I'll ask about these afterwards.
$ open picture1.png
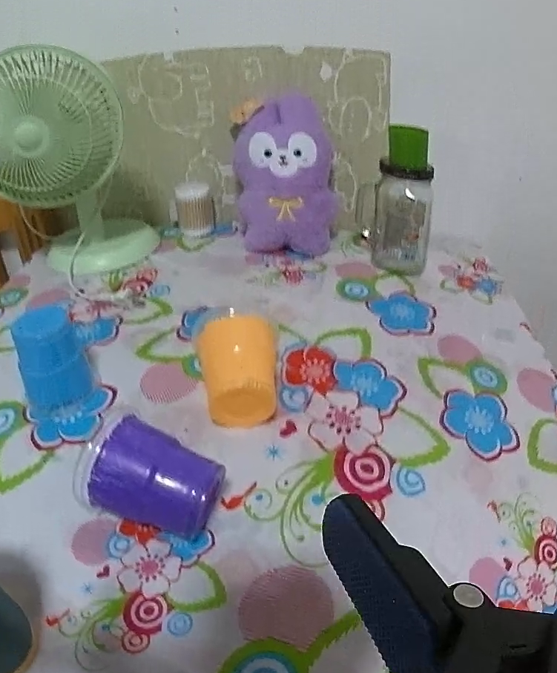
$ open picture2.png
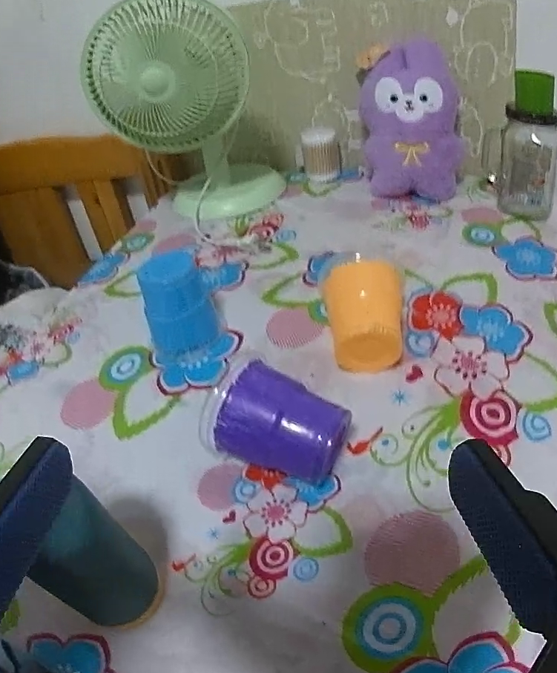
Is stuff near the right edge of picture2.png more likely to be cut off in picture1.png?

no

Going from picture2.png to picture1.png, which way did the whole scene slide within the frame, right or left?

left

